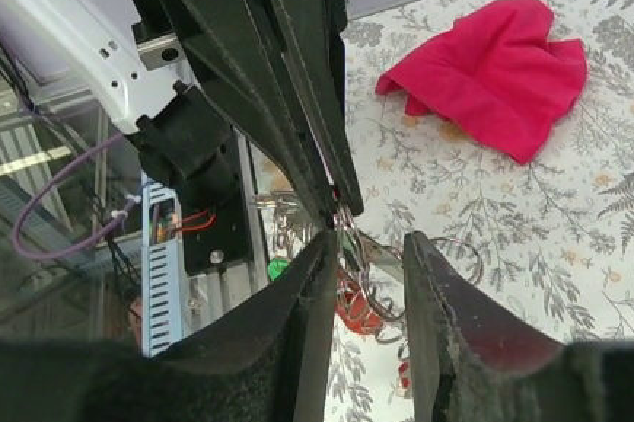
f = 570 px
Width across the magenta cloth, please. Reply in plain English. -> It measures about 15.5 cm.
Depth reading at the magenta cloth? Reply in plain English. -> Somewhere near 63.2 cm.
